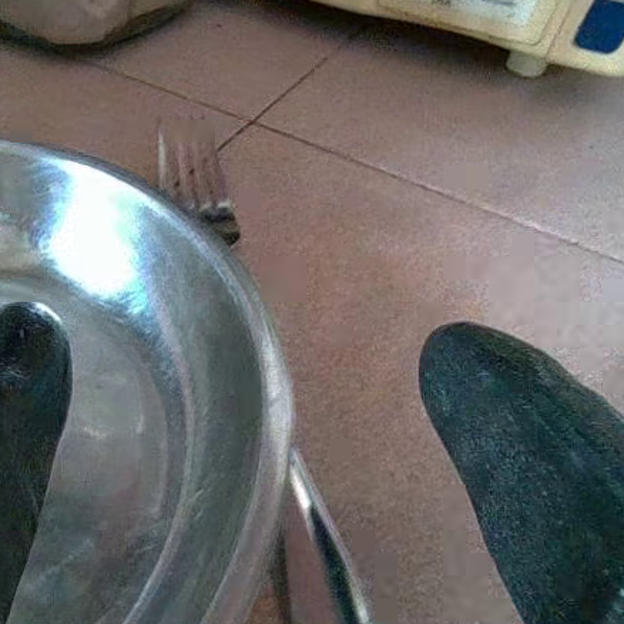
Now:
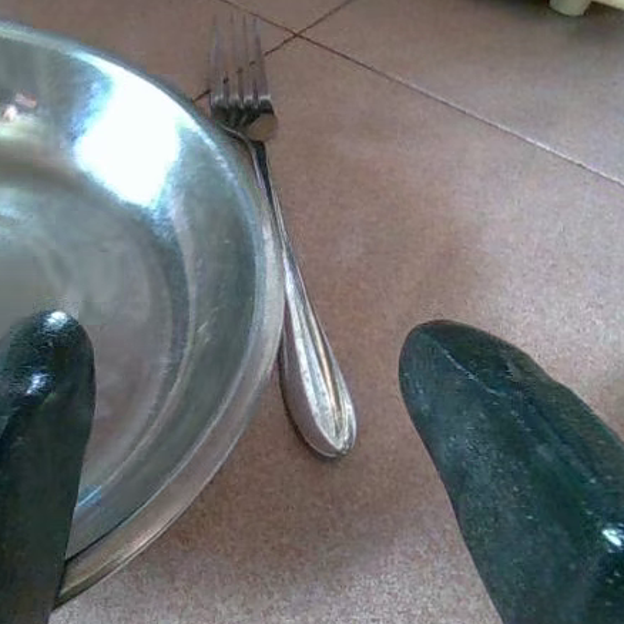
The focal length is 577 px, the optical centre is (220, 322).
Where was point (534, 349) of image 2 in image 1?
hidden
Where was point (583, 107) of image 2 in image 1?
[565, 176]
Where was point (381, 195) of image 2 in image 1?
[367, 308]
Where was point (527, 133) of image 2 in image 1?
[514, 212]
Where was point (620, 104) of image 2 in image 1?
[601, 169]
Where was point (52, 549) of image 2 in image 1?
on the gripper
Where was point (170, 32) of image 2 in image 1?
[111, 132]
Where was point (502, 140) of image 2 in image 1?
[488, 223]
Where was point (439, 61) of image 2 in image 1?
[407, 139]
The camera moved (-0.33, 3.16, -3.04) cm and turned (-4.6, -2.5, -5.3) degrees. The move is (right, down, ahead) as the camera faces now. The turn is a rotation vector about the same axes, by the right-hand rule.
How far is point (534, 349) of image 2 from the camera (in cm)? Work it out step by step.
Match in image 1: hidden, so can't triangulate
Depth by eye ≈ 17.4 cm
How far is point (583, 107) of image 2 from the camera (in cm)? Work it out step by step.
Match in image 1: (565, 176)
Lens distortion: small
Corrected for the turn = (565, 176) rotated by (4.6, 2.5, 5.3) degrees = (623, 156)
Parallax in y = 156 − 107 = 49 px
Pixels from centre = 156 − 322 = -166 px
Depth = (focal length × move down − pixels from centre × move ahead) ÷ parallax = (577 × 3.16 − (-166) × (-3.04)) ÷ 49 = (1823.32 − 504.64) ÷ 49 = 1318.68 ÷ 49 = 26.9 cm
